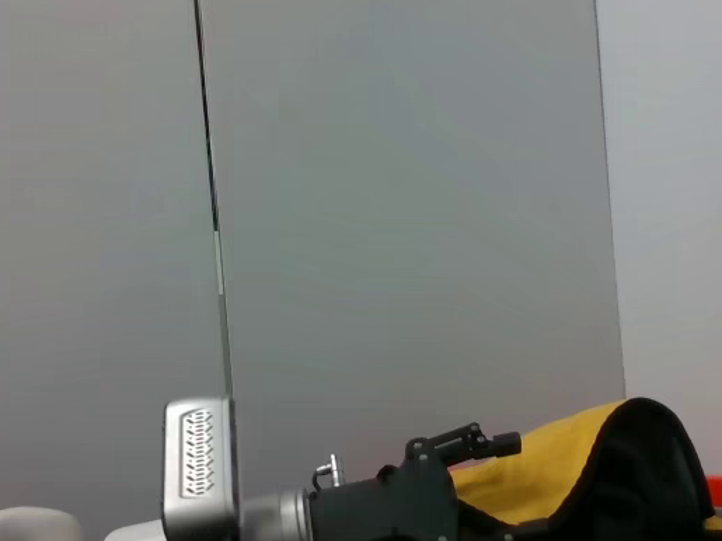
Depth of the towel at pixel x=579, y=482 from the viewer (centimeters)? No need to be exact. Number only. 52
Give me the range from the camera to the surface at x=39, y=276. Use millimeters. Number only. 756
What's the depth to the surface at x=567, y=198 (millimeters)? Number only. 899
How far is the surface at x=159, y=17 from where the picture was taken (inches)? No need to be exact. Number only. 31
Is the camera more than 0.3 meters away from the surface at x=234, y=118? yes
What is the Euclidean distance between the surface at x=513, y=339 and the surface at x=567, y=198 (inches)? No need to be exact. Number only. 6
